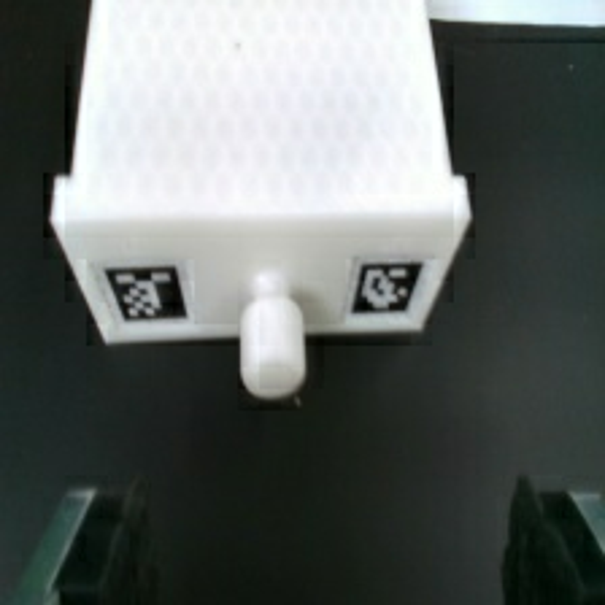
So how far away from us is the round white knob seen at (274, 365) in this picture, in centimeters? I'd estimate 11.9 cm.
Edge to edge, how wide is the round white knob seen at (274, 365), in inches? Around 0.7 in, I'd say.
